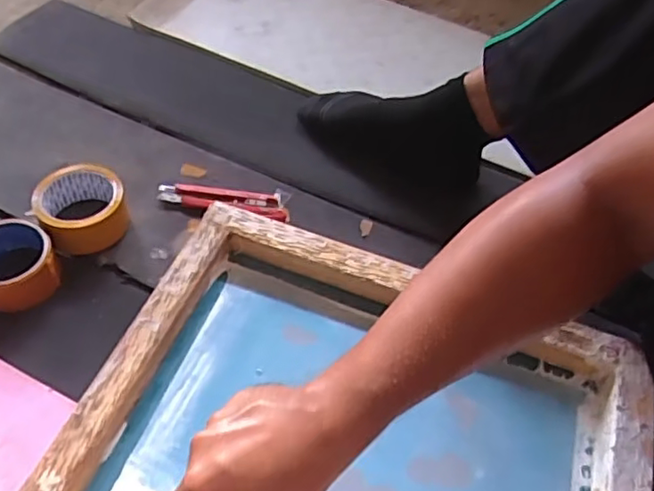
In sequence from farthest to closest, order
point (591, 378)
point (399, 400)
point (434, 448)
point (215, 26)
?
point (215, 26) → point (591, 378) → point (434, 448) → point (399, 400)

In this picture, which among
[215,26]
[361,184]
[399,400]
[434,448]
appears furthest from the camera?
[215,26]

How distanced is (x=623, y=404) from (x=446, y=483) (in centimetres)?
17.7

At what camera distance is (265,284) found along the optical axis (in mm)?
640

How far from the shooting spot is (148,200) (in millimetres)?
698

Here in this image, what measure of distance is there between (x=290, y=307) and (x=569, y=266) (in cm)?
31.2

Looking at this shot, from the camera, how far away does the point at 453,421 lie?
561 mm

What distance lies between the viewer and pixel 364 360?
1.319 feet

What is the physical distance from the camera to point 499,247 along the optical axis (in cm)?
39.2

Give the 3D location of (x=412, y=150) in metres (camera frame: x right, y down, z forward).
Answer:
(0.106, -0.118, 0.745)

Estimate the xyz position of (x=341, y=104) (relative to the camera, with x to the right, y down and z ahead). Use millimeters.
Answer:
(19, -186, 789)

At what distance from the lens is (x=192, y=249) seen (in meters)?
0.617

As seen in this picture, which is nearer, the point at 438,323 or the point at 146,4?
the point at 438,323

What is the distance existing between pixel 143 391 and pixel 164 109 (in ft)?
1.387

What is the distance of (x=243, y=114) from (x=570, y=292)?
54.3cm

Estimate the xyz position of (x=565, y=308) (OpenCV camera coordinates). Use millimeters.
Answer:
(153, 41, 395)

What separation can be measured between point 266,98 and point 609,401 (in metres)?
0.556

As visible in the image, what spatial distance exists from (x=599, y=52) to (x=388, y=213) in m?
0.289

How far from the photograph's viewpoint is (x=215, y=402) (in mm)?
574

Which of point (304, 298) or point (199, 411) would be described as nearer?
point (199, 411)

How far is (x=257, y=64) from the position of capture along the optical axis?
2.841 feet

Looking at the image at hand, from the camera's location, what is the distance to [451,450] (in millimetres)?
551

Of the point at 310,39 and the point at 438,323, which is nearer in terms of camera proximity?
the point at 438,323
